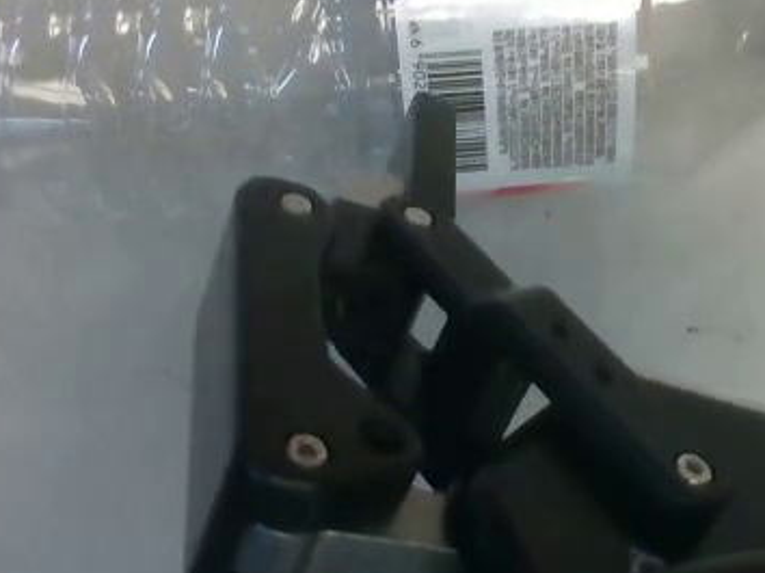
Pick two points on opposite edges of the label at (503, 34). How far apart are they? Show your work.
Actual size ≈ 4.8 cm
Opposite edges: (398, 43), (637, 24)
Apparent size = √((637 − 398)² + (43 − 24)²) = 240 px
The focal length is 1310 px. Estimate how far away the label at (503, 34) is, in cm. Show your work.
Distance from the camera = focal length × actual size ÷ apparent size = 1310 × 4.8 ÷ 240 = 26.2 cm
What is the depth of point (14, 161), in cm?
34.0
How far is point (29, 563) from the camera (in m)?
0.43
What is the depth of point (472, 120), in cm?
27.3
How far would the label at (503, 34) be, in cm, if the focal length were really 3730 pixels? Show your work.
Distance from the camera = focal length × actual size ÷ apparent size = 3730 × 4.8 ÷ 240 = 74.6 cm
